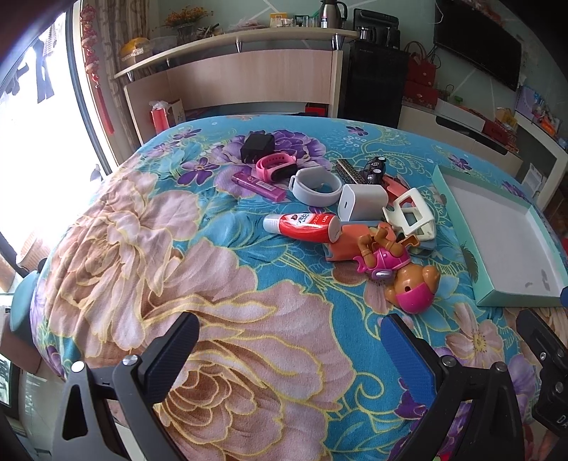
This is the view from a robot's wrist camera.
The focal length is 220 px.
Q: Width across the white watch @ (x=310, y=178), please. In millimetres, please.
A: 56
Q: Along the viewing direction, how far away is the pink watch @ (x=284, y=170)? In millimetres, please.
A: 271
Q: From where this photo was taken, how far away is the white watch @ (x=310, y=178)? In millimetres, please.
A: 246
